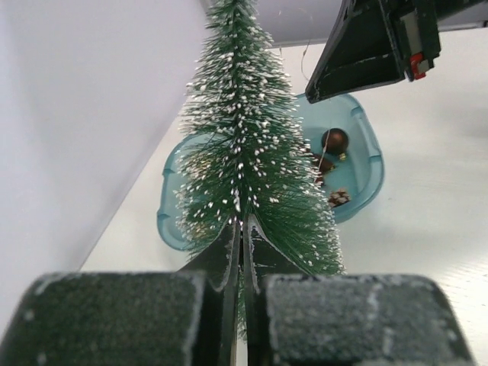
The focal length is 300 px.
Would a gripper moving from the brown ball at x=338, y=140 to the tree need to go leftward in the frame?

yes

Splitting the image with a vertical line between the brown ball and the tree, is the tree in the left or right part?

left

Would a depth camera at this viewpoint give the tree a greater depth reading than the brown ball?

no

A shout from the camera bounces off each object. Which of the brown ball or the tree sends its echo back quicker?

the tree

